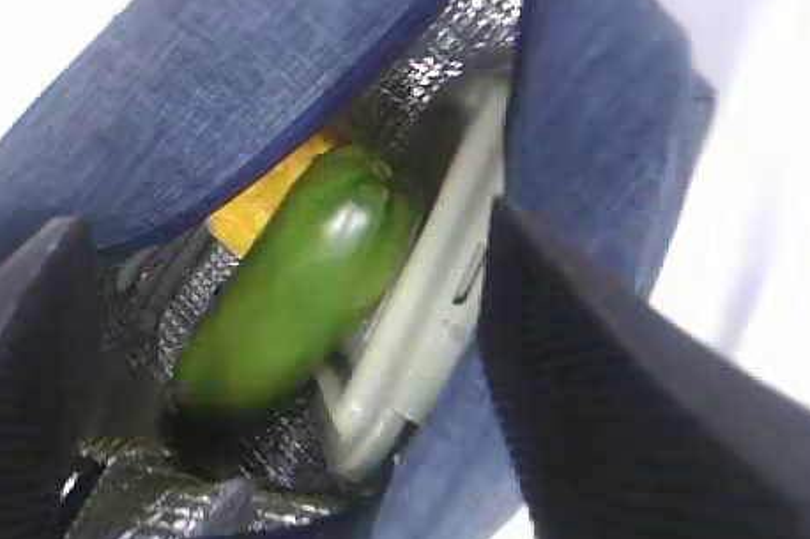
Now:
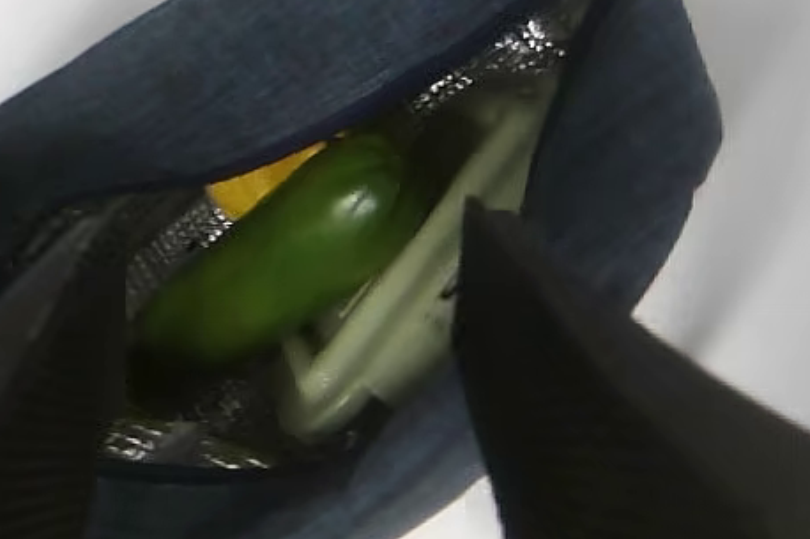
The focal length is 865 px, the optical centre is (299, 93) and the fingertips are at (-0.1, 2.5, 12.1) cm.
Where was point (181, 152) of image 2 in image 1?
[138, 207]
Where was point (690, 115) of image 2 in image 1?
[646, 65]
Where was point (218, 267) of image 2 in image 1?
[232, 311]
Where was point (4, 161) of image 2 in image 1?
out of view
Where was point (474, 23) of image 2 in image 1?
[402, 7]
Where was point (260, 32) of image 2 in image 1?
[181, 65]
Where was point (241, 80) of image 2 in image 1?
[176, 118]
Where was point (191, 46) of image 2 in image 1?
[114, 95]
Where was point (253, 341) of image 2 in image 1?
[279, 381]
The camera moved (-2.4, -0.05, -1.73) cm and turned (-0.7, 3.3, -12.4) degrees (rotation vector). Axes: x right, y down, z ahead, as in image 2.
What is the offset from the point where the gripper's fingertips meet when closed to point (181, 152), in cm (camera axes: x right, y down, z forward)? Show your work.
Same point in image 1: (138, 207)
Lens distortion: small
Without the rotation = (138, 207) rotated by (0.7, -3.3, 12.4) degrees = (67, 155)
Disparity in x = 67 - 181 = -114 px
Pixels from centre = 67 - 299 = -232 px
Depth = (focal length * move right - pixels from centre * move ahead) / disparity = (865 * (-2.4) - (-232) * (-1.73)) / (-114) = (-2076 - 401.36) / (-114) = -2477.36 / (-114) = 21.7 cm
Right of the camera = (x - centre x) * depth / focal length = (181 - 299) * 21.7 / 865 = -3.0 cm
Down from the camera = (y - centre y) * depth / focal length = (152 - 93) * 21.7 / 865 = 1.5 cm
From the fingertips = (right, down, depth) - fingertips = (-3.0, 1.5, 21.7) - (-0.1, 2.5, 12.1) = (-2.9, -1.0, 9.6) cm
Between the fingers? no
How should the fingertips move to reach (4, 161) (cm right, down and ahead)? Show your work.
Same point in image 1: out of view, so can't triangulate
Depth by eye ~ 21.5 cm
Right of the camera = (x - centre x) * depth / focal length = (4 - 299) * 21.5 / 865 = -7.3 cm
Down from the camera = (y - centre y) * depth / focal length = (161 - 93) * 21.5 / 865 = 1.7 cm
From the fingertips = (right, down, depth) - fingertips = (-7.3, 1.7, 21.5) - (-0.1, 2.5, 12.1) = (-7.2, -0.8, 9.4) cm
Between the fingers? no
